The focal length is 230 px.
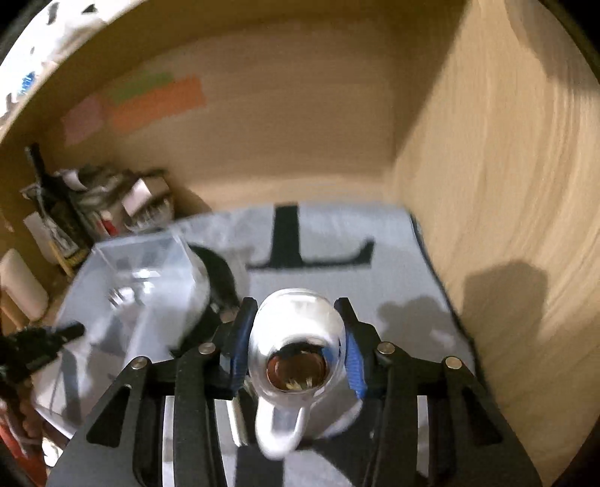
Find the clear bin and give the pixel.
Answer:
(146, 270)

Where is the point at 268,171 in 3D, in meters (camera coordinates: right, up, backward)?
(-0.044, 0.136, -0.392)

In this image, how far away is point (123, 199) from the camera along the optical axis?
33.6cm

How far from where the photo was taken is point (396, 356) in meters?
0.070

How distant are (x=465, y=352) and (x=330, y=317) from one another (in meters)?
0.183

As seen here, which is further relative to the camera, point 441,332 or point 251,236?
point 251,236

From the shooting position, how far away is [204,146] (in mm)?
357

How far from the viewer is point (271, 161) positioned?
0.380 m

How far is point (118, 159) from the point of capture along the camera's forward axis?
35.2cm

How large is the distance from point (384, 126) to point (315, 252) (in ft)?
0.795

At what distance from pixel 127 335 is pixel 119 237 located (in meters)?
0.204

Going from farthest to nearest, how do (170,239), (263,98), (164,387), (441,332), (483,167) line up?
(263,98)
(170,239)
(441,332)
(483,167)
(164,387)

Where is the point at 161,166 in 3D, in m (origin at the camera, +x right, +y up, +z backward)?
(-0.256, 0.159, -0.375)

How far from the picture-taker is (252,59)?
0.854ft

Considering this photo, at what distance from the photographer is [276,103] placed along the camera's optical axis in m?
0.313

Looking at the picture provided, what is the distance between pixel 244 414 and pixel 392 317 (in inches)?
6.88

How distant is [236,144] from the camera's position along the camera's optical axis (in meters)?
0.358
